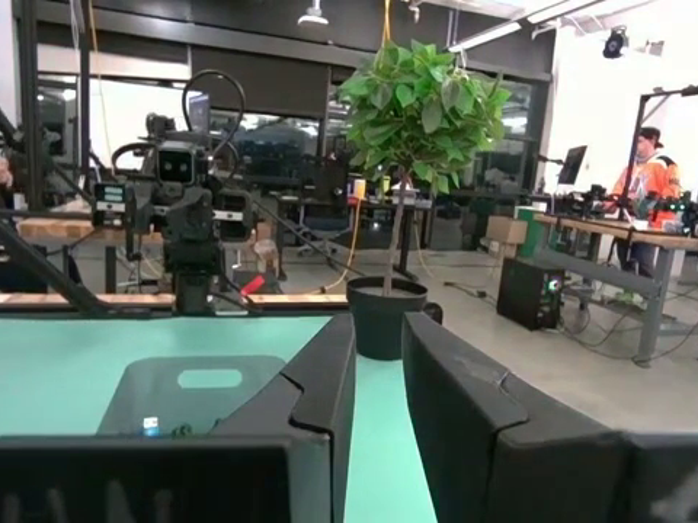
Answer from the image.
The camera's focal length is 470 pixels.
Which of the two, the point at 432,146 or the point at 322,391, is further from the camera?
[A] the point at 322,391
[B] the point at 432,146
[B]
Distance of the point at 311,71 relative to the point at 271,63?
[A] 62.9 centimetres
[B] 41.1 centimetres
[B]
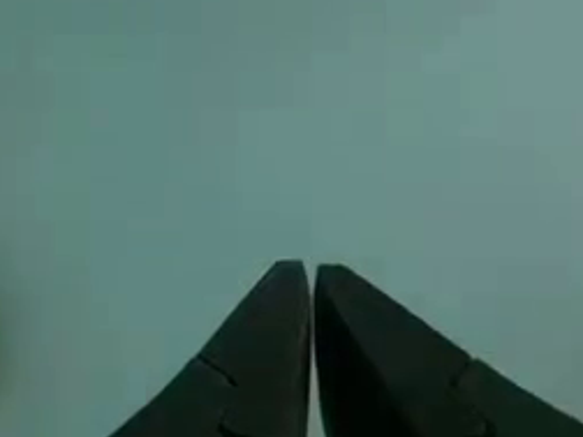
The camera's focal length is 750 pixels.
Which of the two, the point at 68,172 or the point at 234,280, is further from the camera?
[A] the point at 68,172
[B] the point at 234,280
[B]
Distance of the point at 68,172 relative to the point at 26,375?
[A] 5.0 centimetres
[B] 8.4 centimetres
[B]
